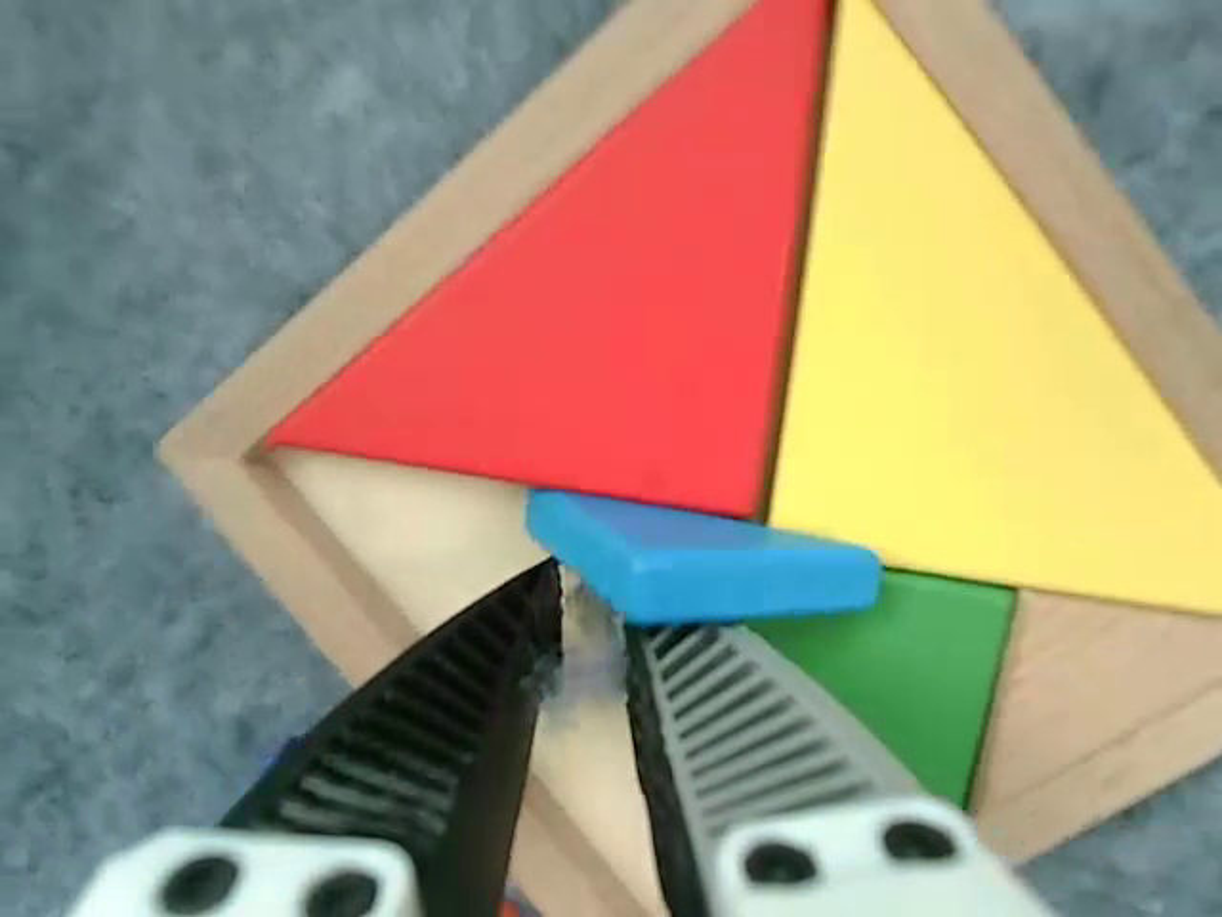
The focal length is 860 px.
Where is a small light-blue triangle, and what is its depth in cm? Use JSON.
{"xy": [663, 564], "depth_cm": 10.0}
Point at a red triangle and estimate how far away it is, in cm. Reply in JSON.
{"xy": [600, 354], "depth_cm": 11.5}
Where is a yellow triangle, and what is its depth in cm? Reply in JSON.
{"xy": [978, 434], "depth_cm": 11.0}
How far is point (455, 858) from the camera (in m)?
0.080
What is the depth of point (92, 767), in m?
0.149
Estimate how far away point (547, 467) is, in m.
0.119
